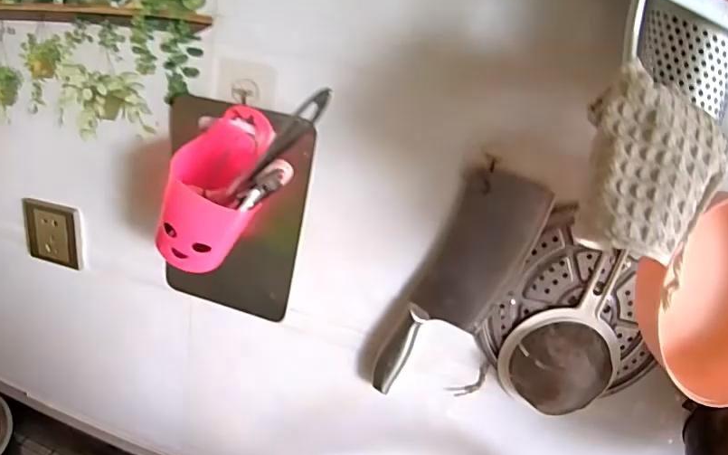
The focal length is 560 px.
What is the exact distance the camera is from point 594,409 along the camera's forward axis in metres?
0.582

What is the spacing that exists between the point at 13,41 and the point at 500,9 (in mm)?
513

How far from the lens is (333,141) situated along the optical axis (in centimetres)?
52.8

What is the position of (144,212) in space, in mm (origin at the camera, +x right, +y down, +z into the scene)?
(-243, -20, 589)

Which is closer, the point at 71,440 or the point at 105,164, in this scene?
the point at 105,164

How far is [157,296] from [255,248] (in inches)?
6.34

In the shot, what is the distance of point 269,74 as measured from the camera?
505mm

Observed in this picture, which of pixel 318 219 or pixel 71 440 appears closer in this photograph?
pixel 318 219

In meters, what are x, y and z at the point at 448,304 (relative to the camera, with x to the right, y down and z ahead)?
(0.087, 0.076, 0.558)

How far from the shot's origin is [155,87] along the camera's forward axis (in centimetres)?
52.5

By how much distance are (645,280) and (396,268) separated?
10.76 inches

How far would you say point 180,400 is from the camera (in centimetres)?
70.2

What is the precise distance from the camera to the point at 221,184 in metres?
0.504

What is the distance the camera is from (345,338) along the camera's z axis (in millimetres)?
620

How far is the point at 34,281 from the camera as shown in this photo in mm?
658

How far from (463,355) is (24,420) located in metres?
0.704

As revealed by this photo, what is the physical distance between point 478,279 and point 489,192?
92 millimetres

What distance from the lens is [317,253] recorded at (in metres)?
0.577

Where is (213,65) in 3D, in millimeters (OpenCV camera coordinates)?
(-137, -158, 507)

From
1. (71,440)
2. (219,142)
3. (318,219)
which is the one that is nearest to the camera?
(219,142)

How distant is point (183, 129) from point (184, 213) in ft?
0.329

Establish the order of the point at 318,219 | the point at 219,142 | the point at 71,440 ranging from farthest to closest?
the point at 71,440 > the point at 318,219 > the point at 219,142
